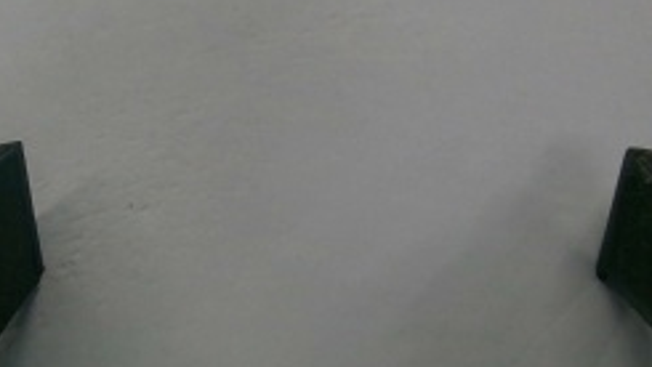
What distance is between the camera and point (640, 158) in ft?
0.26

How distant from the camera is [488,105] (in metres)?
0.11

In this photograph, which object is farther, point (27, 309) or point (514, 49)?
point (514, 49)

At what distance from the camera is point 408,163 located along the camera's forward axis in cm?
10.7

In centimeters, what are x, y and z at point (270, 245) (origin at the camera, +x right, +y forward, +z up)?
(-1.0, 9.8, -1.1)

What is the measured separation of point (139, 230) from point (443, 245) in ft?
0.17

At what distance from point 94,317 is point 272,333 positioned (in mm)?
29

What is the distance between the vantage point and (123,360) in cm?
8.8

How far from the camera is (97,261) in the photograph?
9.4 cm

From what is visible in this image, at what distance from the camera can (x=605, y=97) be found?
11.8 centimetres

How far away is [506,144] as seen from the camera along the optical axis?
111 millimetres

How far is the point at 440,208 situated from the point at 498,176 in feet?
0.04

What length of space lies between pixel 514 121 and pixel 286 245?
51mm

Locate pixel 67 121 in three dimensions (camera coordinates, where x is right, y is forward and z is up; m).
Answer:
(-0.048, 0.104, 0.012)

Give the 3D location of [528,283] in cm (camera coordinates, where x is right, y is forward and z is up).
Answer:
(3.4, 10.0, -1.7)

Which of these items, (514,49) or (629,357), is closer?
(629,357)

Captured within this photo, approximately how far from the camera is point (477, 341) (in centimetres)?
9.5

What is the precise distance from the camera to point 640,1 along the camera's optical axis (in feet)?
0.42

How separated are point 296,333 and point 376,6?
6.9 cm

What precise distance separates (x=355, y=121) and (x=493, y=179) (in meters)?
0.03

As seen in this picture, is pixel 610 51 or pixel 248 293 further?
pixel 610 51
